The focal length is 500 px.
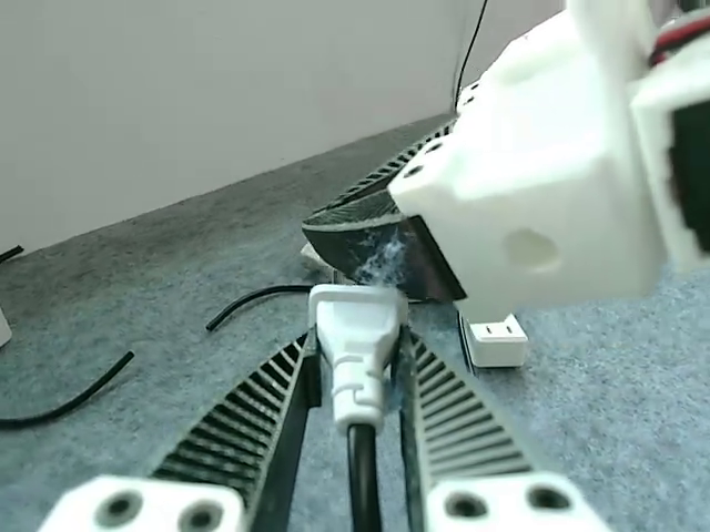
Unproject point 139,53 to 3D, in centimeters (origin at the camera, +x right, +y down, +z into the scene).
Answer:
(-17.8, -17.5, 41.4)

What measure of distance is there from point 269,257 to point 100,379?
159mm

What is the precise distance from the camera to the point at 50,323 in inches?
13.66

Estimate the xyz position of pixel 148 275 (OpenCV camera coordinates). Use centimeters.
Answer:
(-16.3, 0.7, 39.5)

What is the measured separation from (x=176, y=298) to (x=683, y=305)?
349mm

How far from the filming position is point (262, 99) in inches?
19.78

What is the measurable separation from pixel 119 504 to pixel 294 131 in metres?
0.51

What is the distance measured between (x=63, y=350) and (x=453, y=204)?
0.30 metres

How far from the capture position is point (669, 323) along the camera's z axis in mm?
319

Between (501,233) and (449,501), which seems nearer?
(449,501)

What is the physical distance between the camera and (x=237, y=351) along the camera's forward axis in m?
0.31

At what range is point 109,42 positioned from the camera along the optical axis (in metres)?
0.40

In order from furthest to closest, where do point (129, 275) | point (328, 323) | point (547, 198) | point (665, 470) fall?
1. point (129, 275)
2. point (665, 470)
3. point (328, 323)
4. point (547, 198)

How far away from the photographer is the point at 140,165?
0.46m

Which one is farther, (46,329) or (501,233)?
(46,329)

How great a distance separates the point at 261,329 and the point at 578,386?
0.19 m

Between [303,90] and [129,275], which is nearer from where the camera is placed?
[129,275]

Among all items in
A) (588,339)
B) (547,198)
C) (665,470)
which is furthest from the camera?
(588,339)

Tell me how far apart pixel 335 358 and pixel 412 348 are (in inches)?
0.72

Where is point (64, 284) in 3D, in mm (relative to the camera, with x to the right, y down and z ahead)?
(-225, 13, 389)

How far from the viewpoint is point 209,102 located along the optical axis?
47.1 centimetres

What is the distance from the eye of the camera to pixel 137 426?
0.867 feet

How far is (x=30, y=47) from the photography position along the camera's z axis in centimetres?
36.7
